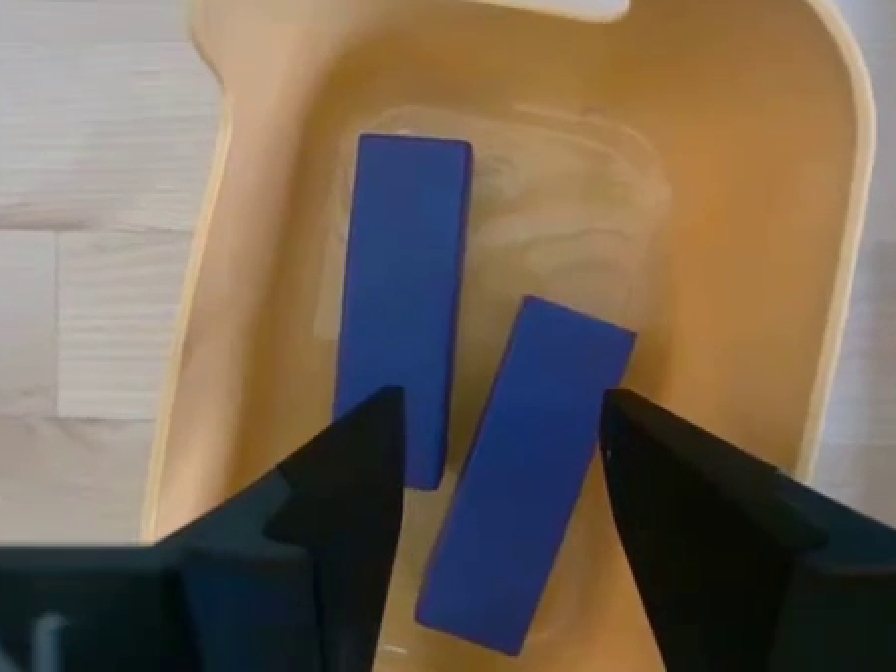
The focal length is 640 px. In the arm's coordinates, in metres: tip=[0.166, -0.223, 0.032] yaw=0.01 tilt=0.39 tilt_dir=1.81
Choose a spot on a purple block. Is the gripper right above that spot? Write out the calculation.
Purple block: pixel (519, 463)
Going straight down, the gripper lands at: (503, 400)
Error right in the image ≈ 0.003 m
Error up in the image ≈ -0.013 m
Image right, in the arm's axes = (cos(yaw), sin(yaw)) = (cos(0.01), sin(0.01)) = (1.000, 0.010)
Image up, in the arm's axes = (-sin(yaw), cos(yaw)) = (-0.010, 1.000)
Move = error right × image right + error up × image up = 0.003 × (1.000, 0.010) + (-0.013) × (-0.010, 1.000) = (0.003, -0.013) m
Goal = tip + move = (0.166, -0.223) + (0.003, -0.013) = (0.169, -0.236) m
Length of the move = √(0.003² + (-0.013)²) = 0.013 m
Lined up (within 0.02 m)? 0.013 < 0.02, so yes
